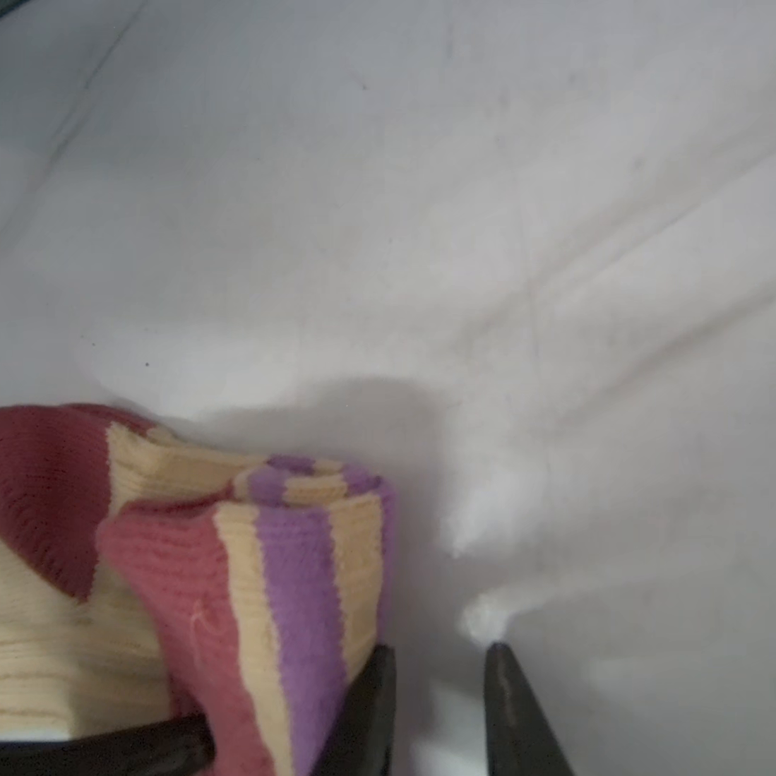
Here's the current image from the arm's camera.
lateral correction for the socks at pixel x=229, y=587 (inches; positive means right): -1.4
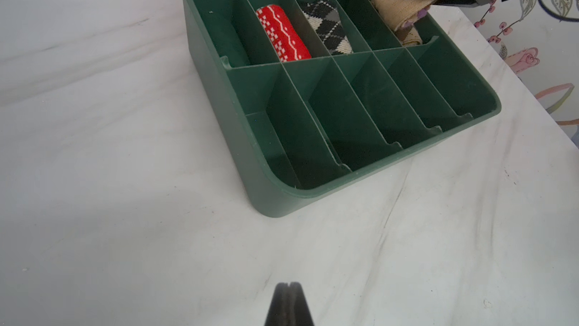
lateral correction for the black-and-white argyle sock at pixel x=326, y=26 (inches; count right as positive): 1.8
